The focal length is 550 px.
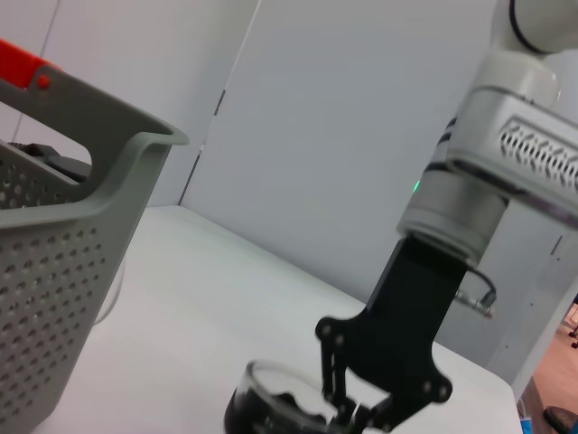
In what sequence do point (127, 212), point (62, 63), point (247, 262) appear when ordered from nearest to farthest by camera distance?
1. point (127, 212)
2. point (62, 63)
3. point (247, 262)

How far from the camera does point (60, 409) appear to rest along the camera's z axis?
35.1 cm

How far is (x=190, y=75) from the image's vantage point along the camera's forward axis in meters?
0.788

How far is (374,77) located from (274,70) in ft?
0.516

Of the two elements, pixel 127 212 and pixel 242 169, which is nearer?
pixel 127 212

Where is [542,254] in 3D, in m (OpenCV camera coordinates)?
(0.378, 0.049, 0.811)

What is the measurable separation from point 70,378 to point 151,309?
148mm

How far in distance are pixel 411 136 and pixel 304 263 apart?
260mm

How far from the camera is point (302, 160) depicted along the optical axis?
0.874 metres

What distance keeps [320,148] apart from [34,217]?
680mm

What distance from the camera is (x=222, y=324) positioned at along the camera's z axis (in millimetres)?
563

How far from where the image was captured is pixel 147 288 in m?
0.566

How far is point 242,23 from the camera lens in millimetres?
857

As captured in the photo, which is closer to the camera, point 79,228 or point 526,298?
point 79,228

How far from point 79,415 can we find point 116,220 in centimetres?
14.9

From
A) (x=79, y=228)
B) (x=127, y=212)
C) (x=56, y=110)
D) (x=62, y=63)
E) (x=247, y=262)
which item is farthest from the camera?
(x=247, y=262)

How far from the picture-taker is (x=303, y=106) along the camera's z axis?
86.4cm

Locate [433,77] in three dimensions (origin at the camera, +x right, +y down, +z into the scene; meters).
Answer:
(0.222, -0.211, 0.814)

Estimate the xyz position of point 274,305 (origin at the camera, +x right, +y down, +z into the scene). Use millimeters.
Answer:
(-11, 104, 675)

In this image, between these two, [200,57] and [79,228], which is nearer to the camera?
[79,228]

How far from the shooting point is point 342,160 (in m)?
0.859

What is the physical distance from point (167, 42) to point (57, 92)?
37.4cm

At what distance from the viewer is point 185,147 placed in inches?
34.21
